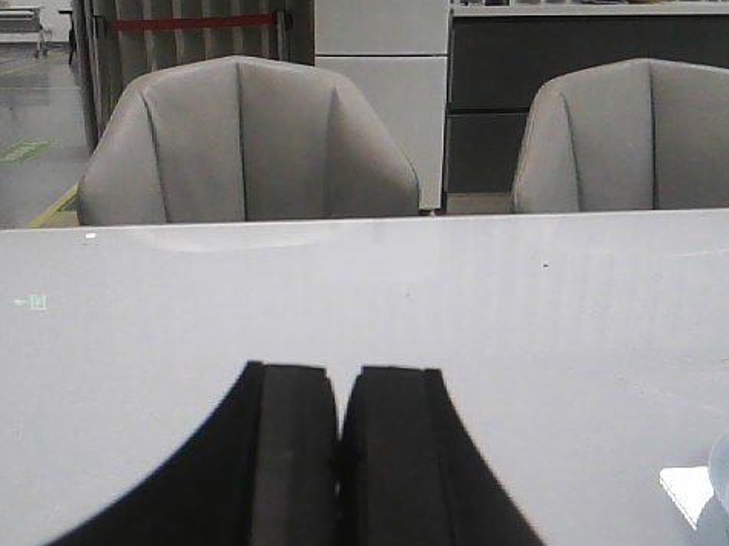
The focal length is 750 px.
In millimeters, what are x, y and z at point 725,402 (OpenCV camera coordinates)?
(241, 86, 517)

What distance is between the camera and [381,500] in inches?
3.24

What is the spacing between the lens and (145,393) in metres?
0.519

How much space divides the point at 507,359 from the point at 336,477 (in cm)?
49.5

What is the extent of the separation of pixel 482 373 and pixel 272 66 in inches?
30.09

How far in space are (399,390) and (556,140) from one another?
1015mm

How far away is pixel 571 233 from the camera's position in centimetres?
86.1

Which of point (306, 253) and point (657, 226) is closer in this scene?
point (306, 253)

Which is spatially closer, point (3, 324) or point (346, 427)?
point (346, 427)

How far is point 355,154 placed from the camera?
1.107 m

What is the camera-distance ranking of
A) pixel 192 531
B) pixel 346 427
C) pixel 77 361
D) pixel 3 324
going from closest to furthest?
1. pixel 192 531
2. pixel 346 427
3. pixel 77 361
4. pixel 3 324

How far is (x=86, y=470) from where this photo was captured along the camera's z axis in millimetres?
438

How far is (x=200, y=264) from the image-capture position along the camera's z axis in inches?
30.00

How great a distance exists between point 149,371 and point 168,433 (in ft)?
0.285

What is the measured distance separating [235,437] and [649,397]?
0.483 meters

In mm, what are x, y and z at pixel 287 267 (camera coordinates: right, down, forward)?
(-77, -5, 754)

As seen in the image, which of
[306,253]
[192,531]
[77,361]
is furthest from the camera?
[306,253]

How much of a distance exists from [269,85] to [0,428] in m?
0.774

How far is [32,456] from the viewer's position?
0.451 m

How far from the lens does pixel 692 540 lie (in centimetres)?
39.0

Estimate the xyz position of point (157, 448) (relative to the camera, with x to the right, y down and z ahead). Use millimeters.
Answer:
(-126, 106, 458)

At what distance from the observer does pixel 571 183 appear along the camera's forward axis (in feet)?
3.537

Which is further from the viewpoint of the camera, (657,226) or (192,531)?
(657,226)
